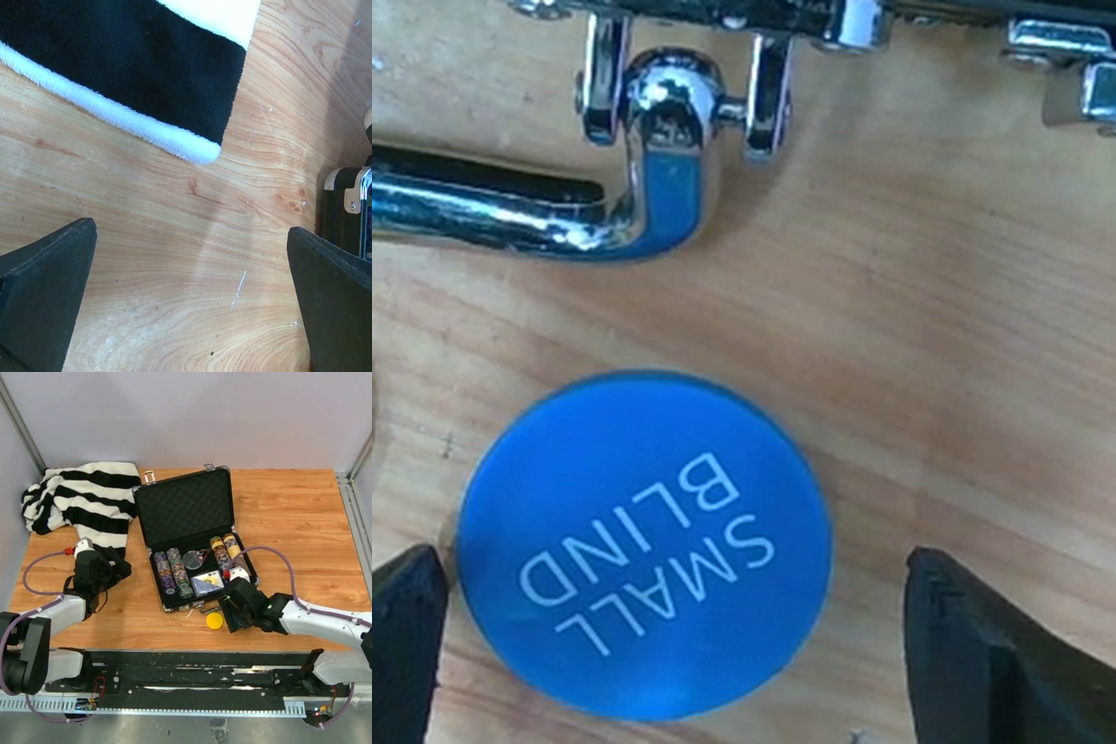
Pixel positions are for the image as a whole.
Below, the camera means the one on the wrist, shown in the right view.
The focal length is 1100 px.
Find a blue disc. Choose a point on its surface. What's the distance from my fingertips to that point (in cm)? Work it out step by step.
Where the fingertips would meet: pixel (677, 579), depth ≈ 14.9 cm
Blue disc: pixel (643, 546), depth ≈ 14.3 cm
Forward = object depth − fingertip depth = 14.3 − 14.9 = -0.6 cm
Right of the fingertips ≈ -0.4 cm
Down from the fingertips ≈ -0.5 cm
Total distance = √(forward² + right² + down²) = √((-0.6)² + (-0.4)² + (-0.5)²) = 0.9 cm
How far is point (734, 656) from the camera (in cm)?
14.8
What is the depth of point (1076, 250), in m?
0.140
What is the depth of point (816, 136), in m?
0.136
